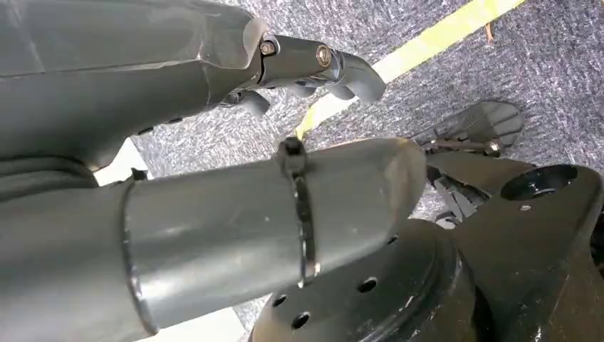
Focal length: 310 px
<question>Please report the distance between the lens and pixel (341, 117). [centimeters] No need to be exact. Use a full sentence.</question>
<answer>In this image, the depth of pixel (341, 117) is roughly 69 centimeters.</answer>
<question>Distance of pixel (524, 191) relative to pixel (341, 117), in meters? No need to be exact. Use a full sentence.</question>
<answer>As the crow flies, pixel (341, 117) to pixel (524, 191) is 0.48 meters.</answer>
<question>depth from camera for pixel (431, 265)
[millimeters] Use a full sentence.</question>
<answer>Pixel (431, 265) sits 125 millimeters from the camera.</answer>
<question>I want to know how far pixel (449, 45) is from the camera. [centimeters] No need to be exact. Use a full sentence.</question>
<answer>Pixel (449, 45) appears at a camera distance of 54 centimeters.</answer>
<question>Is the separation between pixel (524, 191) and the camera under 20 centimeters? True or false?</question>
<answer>false</answer>
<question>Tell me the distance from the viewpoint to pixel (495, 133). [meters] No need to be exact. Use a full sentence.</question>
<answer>Seen from the camera, pixel (495, 133) lies at a depth of 0.54 meters.</answer>
